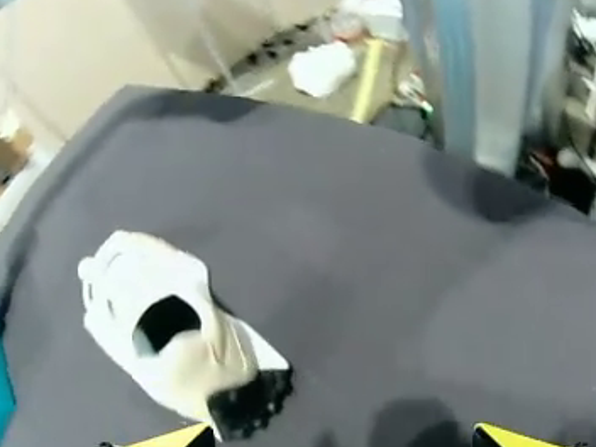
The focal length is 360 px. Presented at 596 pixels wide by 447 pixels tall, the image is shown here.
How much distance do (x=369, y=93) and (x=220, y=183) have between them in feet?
5.109

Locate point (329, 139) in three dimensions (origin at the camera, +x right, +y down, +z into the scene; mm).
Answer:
(38, -108, 451)

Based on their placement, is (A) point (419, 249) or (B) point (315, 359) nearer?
(B) point (315, 359)

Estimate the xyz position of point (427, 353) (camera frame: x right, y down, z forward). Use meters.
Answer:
(0.103, 0.102, 0.258)

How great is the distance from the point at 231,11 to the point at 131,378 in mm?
2443

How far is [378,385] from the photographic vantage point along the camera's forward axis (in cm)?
25.6

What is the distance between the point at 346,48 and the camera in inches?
74.61

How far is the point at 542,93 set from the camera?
554mm

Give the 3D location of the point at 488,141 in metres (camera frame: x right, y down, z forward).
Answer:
(0.392, -0.191, 0.673)

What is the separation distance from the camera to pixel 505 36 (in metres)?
0.476

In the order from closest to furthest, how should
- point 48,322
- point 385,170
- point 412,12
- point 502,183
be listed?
point 502,183, point 385,170, point 48,322, point 412,12

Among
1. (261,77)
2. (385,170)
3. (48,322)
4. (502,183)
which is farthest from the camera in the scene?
(261,77)

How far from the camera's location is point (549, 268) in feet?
0.854

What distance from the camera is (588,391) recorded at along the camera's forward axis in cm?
18.8

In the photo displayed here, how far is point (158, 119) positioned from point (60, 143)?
1.714 meters

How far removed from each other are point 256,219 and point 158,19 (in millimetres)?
2110

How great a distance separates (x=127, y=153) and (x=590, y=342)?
0.764m

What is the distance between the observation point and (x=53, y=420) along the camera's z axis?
34.8 centimetres

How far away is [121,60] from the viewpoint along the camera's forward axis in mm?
1846

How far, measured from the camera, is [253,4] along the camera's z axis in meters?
2.198

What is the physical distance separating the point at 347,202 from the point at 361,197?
1.5 cm

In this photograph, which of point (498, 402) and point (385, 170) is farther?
point (385, 170)

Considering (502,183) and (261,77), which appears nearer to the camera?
(502,183)
